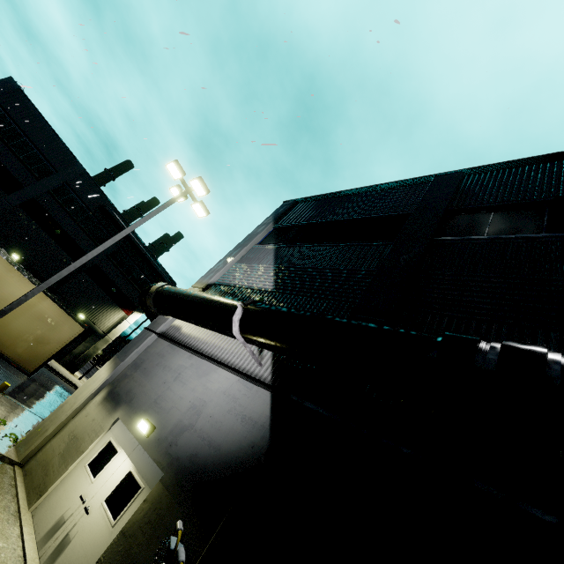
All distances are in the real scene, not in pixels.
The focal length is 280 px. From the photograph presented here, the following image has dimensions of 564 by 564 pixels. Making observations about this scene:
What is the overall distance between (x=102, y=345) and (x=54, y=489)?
29.3 metres

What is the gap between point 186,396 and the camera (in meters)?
7.48

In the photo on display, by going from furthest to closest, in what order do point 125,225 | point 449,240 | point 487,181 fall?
point 125,225 > point 487,181 > point 449,240

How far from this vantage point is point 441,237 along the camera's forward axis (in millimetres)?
8094

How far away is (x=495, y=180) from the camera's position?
30.3ft

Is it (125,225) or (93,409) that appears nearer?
(93,409)

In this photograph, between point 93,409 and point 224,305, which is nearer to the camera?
point 224,305

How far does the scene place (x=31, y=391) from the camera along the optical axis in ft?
51.2

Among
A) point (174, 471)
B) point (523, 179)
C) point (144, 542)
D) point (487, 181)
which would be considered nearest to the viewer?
point (144, 542)

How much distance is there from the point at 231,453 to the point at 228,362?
8.26ft

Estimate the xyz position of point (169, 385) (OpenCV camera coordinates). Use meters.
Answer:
(-3.23, 2.98, 8.12)

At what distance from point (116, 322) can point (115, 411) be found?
29054 millimetres

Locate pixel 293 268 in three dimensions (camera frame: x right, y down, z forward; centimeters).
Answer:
(44, -50, 1034)

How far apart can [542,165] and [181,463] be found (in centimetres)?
1296

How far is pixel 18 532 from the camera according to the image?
6.00 m

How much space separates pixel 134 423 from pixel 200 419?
2238 mm

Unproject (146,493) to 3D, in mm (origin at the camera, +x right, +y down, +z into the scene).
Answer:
(-2803, 4374, 5844)

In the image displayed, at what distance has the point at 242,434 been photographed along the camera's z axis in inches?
231

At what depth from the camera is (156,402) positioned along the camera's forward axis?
7797mm

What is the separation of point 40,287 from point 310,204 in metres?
11.7

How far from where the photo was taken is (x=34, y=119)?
2698 cm

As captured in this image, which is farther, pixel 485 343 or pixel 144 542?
pixel 144 542

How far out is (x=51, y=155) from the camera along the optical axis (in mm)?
28047
